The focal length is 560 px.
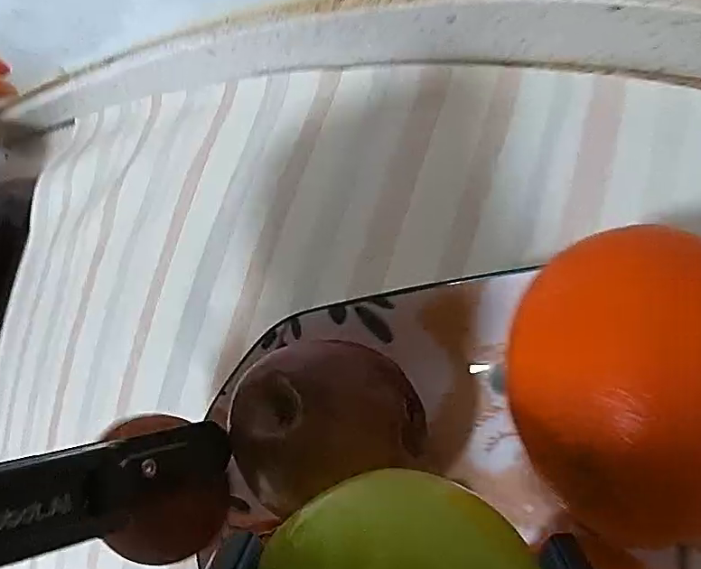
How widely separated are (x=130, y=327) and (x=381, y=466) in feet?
0.72

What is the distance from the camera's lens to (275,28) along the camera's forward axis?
267 millimetres

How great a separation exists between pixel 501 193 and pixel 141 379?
8.68 inches

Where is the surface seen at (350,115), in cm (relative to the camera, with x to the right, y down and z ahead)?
(-0.1, -8.6, 27.4)

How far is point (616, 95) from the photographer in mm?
204

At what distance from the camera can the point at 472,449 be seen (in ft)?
0.61

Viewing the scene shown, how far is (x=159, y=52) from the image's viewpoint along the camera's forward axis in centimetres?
32.7

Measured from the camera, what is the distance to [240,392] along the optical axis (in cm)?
17.8

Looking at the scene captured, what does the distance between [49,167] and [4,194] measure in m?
0.11

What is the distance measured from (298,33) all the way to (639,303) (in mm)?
226

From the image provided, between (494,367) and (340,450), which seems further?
(494,367)

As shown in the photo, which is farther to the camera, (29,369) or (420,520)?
(29,369)

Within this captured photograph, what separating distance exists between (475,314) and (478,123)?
0.312ft

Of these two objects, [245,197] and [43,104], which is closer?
[245,197]

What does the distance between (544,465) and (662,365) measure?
39mm

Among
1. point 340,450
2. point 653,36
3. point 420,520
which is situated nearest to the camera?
point 420,520

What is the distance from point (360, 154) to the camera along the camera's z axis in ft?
0.86

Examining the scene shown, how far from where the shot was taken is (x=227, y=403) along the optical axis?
21.6 centimetres

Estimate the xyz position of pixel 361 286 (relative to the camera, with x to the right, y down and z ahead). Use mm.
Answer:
(5, 1, 241)

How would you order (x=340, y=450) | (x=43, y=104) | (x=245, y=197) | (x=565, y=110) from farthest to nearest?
1. (x=43, y=104)
2. (x=245, y=197)
3. (x=565, y=110)
4. (x=340, y=450)

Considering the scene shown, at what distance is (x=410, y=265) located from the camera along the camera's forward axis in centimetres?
23.1

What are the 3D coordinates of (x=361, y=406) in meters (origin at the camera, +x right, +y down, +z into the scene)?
(0.003, 0.036, 0.162)

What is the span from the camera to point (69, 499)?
0.339 ft
